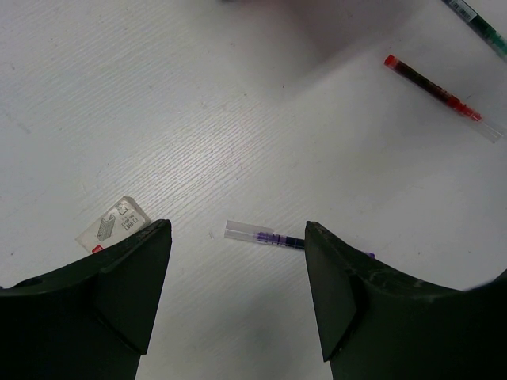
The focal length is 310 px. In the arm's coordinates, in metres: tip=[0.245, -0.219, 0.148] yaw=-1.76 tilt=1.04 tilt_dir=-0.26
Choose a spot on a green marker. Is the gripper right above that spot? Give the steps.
Green marker: pixel (486, 32)
Spot straight below the gripper: (225, 234)
Error right in the picture ≈ 0.275 m
Error up in the picture ≈ 0.213 m
Picture right, in the arm's axes = (cos(yaw), sin(yaw)) = (cos(-1.76), sin(-1.76)) = (-0.188, -0.982)
Picture up, in the arm's axes = (-sin(yaw), cos(yaw)) = (0.982, -0.188)
Move = error right × picture right + error up × picture up = 0.275 × (-0.188, -0.982) + 0.213 × (0.982, -0.188) = (0.157, -0.310) m
Target = tip + move = (0.245, -0.219) + (0.157, -0.310) = (0.402, -0.529) m
Length of the move = √(0.157² + (-0.310)²) = 0.347 m
Lined up (within 0.02 m)? 0.347 ≥ 0.02, so no
